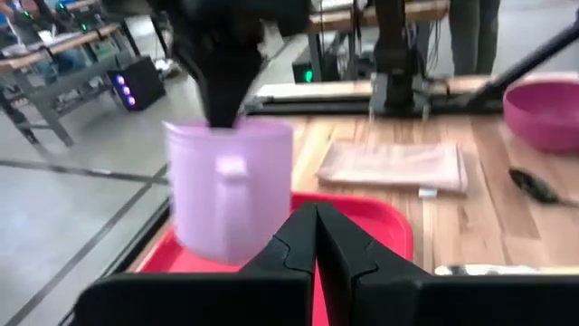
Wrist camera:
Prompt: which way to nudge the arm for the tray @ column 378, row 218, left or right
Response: Pretty sure it's right.

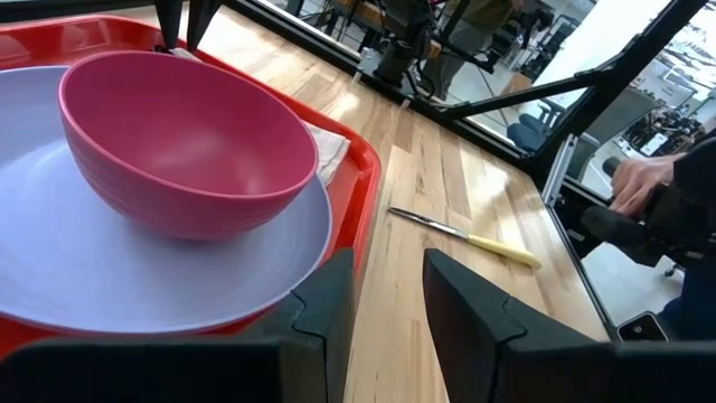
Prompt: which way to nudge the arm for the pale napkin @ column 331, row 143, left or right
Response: Pretty sure it's left.

